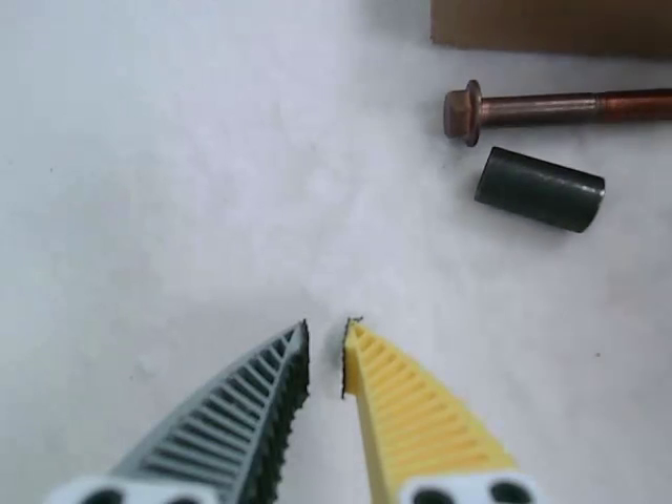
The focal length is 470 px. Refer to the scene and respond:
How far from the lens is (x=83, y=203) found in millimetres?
188

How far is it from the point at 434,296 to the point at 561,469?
0.203ft

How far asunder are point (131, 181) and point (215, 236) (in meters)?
0.044

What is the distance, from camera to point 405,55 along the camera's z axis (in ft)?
0.588

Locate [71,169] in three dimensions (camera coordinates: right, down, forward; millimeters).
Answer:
(-107, -34, 193)

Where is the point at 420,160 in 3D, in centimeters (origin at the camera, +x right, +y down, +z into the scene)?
(3.0, -3.3, 16.8)

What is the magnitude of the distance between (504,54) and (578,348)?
4.08 inches

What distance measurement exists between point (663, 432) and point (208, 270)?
152 mm

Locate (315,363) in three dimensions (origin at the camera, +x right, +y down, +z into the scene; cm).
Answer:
(-0.7, 3.7, 15.8)

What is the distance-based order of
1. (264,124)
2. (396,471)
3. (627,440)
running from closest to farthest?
(396,471), (627,440), (264,124)

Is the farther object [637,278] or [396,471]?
[637,278]

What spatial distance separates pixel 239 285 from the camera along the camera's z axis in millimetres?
169

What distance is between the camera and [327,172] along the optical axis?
0.173 meters

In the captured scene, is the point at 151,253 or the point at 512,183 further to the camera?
the point at 151,253

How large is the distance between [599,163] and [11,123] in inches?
9.17

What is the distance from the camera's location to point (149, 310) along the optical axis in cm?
17.3

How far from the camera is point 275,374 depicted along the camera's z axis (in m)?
0.109

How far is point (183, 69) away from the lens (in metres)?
0.195

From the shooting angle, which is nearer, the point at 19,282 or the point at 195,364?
the point at 195,364

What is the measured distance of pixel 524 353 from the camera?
0.148 m

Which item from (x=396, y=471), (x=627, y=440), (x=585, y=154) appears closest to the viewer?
(x=396, y=471)

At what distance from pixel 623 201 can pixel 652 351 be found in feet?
0.156

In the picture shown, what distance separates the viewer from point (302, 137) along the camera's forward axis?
178mm
